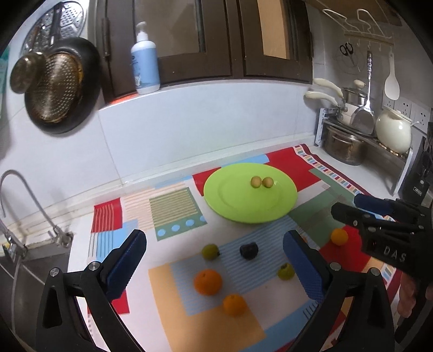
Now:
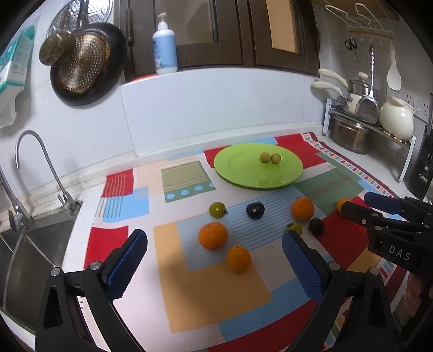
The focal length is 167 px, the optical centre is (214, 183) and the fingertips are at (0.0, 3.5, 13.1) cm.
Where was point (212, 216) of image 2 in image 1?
[205, 259]
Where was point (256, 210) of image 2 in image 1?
[250, 251]
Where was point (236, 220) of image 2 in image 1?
[230, 260]
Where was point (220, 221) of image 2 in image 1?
[214, 265]
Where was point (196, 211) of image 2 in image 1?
[189, 251]
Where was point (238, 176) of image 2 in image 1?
[229, 208]
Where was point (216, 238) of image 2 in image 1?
[211, 288]
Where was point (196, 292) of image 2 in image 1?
[196, 333]
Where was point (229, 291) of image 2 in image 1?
[227, 332]
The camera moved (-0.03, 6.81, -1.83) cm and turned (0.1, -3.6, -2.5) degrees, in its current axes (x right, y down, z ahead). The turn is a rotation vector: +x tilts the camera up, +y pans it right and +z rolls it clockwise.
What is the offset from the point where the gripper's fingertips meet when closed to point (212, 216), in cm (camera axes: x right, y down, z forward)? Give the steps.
Same point in image 1: (205, 259)
Lens distortion: too large to triangulate
Depth by eye ≈ 27.1 cm
Right of the camera = (x - centre x) × depth / focal length = (212 - 214) × 27.1 / 167 = -0.3 cm
Down from the camera = (y - centre y) × depth / focal length = (216 - 183) × 27.1 / 167 = 5.4 cm
From the fingertips = (right, down, depth) - fingertips = (-0.3, 5.4, 27.1) - (0.0, 3.5, 13.1) = (-0.3, 1.9, 14.0) cm
Would closing now pinch that exact spot? no
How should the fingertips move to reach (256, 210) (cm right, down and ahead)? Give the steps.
Same point in image 1: (250, 251)
Lens distortion: too large to triangulate
Depth by eye ≈ 25.5 cm
Right of the camera ≈ 6.6 cm
Down from the camera ≈ 4.2 cm
From the fingertips = (right, down, depth) - fingertips = (6.6, 4.2, 25.5) - (0.0, 3.5, 13.1) = (6.6, 0.7, 12.4) cm
Would closing now pinch that exact spot? no
